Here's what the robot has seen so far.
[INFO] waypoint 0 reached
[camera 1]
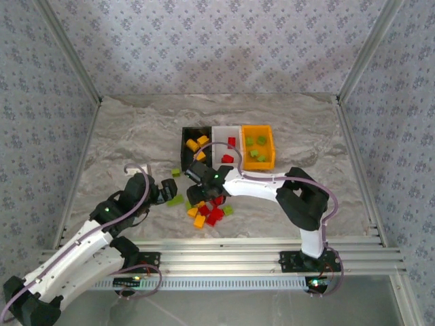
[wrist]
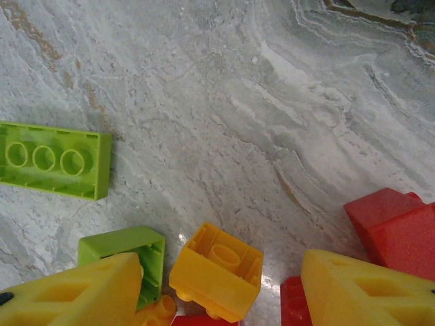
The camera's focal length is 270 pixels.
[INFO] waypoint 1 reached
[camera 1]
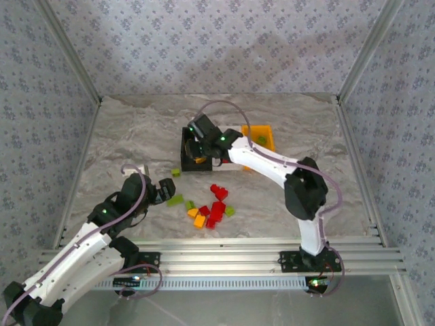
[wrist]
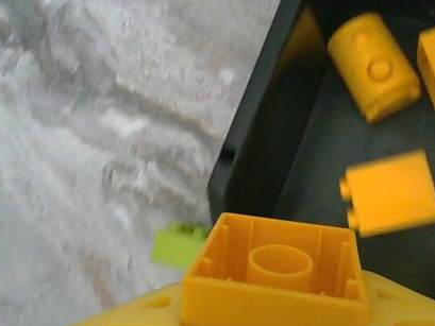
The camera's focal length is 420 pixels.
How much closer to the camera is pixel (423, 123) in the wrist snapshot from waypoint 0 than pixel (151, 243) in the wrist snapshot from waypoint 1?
171 mm.

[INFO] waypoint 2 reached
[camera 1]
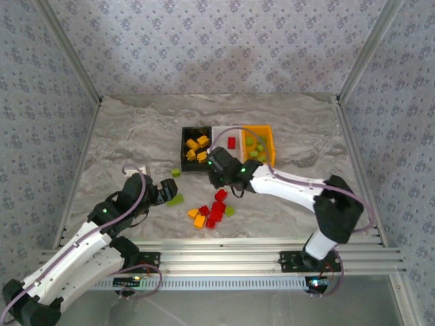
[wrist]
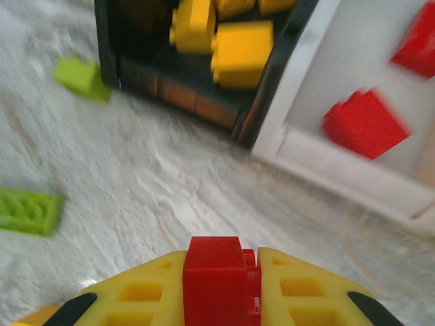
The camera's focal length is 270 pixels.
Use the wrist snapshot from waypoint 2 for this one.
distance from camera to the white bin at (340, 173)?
~160 mm.

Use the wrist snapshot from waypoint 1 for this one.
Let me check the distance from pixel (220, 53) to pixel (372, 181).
~137 mm.

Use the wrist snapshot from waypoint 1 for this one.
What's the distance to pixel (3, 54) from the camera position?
~355 mm.

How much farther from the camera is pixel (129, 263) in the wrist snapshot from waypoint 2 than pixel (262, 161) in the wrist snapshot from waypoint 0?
80 mm.

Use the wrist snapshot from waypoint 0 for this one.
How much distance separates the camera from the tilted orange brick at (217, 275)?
~96 mm.

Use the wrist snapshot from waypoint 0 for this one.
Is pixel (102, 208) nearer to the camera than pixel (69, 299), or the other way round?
Pixel (69, 299).

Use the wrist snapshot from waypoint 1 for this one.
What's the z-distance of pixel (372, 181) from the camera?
~194 mm.

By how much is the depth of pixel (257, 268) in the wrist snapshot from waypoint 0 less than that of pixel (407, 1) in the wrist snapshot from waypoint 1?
103 mm.

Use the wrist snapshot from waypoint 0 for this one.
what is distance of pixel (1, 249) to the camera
~154 mm.

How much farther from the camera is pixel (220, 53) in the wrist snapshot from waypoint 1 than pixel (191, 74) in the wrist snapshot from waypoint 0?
155 mm.

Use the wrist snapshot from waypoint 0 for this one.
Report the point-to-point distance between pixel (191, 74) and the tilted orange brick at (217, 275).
~86 mm.

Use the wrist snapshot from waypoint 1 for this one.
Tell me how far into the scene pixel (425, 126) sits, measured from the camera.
~216 mm.

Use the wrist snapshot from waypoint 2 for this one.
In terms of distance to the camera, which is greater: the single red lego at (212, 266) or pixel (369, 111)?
Pixel (369, 111).

